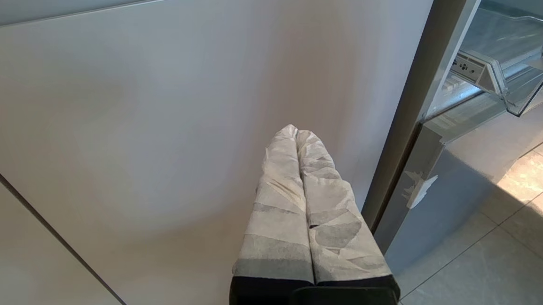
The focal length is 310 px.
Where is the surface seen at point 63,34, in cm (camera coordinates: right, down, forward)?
(-15.3, -8.8, 22.3)

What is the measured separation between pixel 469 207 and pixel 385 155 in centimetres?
64.6

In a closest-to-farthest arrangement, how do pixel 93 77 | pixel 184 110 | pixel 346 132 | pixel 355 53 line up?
pixel 93 77
pixel 184 110
pixel 355 53
pixel 346 132

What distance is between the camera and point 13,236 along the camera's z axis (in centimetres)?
30.5

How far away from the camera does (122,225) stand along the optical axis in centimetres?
37.6

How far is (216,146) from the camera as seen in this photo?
0.375 metres

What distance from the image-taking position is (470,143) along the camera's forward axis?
24.30 inches

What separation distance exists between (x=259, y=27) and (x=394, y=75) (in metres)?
0.279

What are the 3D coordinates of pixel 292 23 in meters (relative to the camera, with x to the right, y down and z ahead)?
(0.021, -0.136, 0.322)

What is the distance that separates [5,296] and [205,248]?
256mm

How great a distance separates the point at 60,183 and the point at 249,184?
241 millimetres

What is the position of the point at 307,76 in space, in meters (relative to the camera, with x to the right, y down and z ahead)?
(0.044, -0.095, 0.382)

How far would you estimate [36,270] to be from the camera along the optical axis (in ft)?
1.145

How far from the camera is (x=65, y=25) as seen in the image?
0.221 metres

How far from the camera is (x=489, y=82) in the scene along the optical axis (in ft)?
1.718

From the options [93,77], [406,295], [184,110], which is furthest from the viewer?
[406,295]

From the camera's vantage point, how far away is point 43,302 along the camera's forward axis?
1.273ft

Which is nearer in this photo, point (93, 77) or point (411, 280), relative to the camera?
point (93, 77)

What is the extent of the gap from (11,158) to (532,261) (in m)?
1.678

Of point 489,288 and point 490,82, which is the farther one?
point 489,288

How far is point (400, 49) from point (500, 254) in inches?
49.06

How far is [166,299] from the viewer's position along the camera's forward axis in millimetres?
553

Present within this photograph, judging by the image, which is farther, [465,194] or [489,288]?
[489,288]
